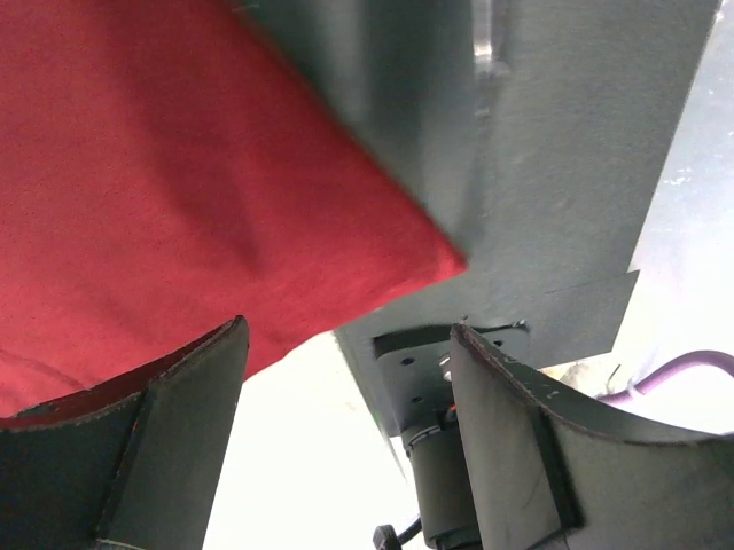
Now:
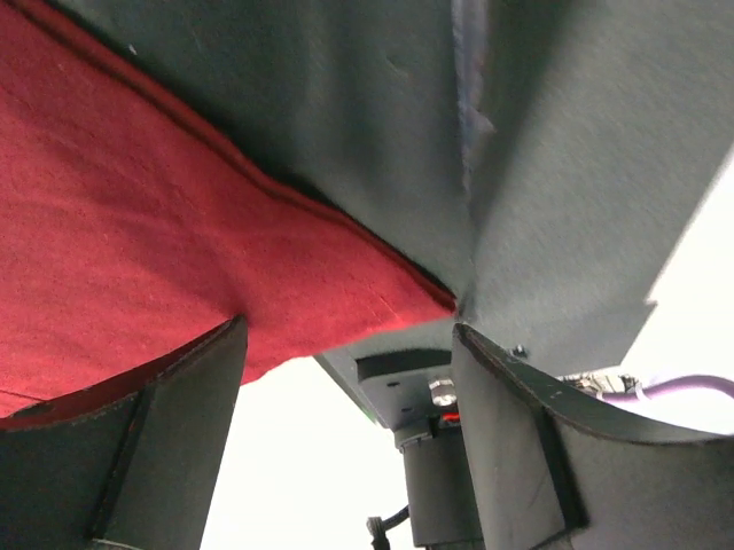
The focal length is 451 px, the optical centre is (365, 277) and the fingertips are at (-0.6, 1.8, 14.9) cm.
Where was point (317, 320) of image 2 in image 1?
[343, 284]
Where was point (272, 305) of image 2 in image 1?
[304, 264]
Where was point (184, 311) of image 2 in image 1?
[223, 271]
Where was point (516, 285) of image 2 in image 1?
[518, 245]
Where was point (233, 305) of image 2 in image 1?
[268, 265]
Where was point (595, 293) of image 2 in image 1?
[586, 257]
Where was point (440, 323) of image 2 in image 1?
[453, 290]
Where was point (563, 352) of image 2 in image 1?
[560, 329]
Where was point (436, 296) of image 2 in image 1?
[452, 252]
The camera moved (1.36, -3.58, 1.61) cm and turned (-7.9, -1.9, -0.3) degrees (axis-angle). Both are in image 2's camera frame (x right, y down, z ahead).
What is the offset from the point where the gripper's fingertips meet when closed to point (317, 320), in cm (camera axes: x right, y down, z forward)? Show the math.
Match in image 1: (343, 284)
Lens distortion: small
Corrected for the turn = (343, 284) rotated by (7.9, 1.9, 0.3) degrees = (358, 221)
Disparity in y = 221 - 320 = -99 px
Pixels from centre = 221 - 277 = -56 px
Depth = (focal length * move down - pixels from centre * move ahead) / disparity = (451 * (-3.58) - (-56) * 1.61) / (-99) = (-1614.58 - (-90.16)) / (-99) = -1524.42 / (-99) = 15.4 cm
Right of the camera = (x - centre x) * depth / focal length = (317 - 365) * 15.4 / 451 = -1.6 cm
Down from the camera = (y - centre y) * depth / focal length = (320 - 277) * 15.4 / 451 = 1.5 cm
From the fingertips = (right, down, depth) - fingertips = (-1.6, 1.5, 15.4) - (-0.6, 1.8, 14.9) = (-1.0, -0.3, 0.5) cm
If I closed now, would that point be between the fingertips? maybe
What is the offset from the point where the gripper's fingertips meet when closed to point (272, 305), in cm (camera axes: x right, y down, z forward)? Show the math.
Match in image 1: (304, 264)
Lens distortion: small
Corrected for the turn = (304, 264) rotated by (7.9, 1.9, 0.3) degrees = (319, 201)
Disparity in y = 201 - 305 = -104 px
Pixels from centre = 201 - 277 = -76 px
Depth = (focal length * move down - pixels from centre * move ahead) / disparity = (451 * (-3.58) - (-76) * 1.61) / (-104) = (-1614.58 - (-122.36)) / (-104) = -1492.22 / (-104) = 14.3 cm
Right of the camera = (x - centre x) * depth / focal length = (272 - 365) * 14.3 / 451 = -2.9 cm
Down from the camera = (y - centre y) * depth / focal length = (305 - 277) * 14.3 / 451 = 0.9 cm
From the fingertips = (right, down, depth) - fingertips = (-2.9, 0.9, 14.3) - (-0.6, 1.8, 14.9) = (-2.3, -0.9, -0.6) cm
If I closed now, would that point be between the fingertips? maybe
